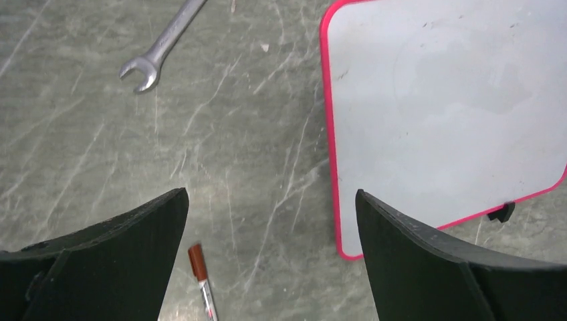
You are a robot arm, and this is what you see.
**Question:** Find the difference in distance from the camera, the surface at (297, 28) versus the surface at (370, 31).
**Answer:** 169 millimeters

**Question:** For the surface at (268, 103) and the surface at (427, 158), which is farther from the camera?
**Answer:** the surface at (268, 103)

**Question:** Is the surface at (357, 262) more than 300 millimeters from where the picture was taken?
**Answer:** yep

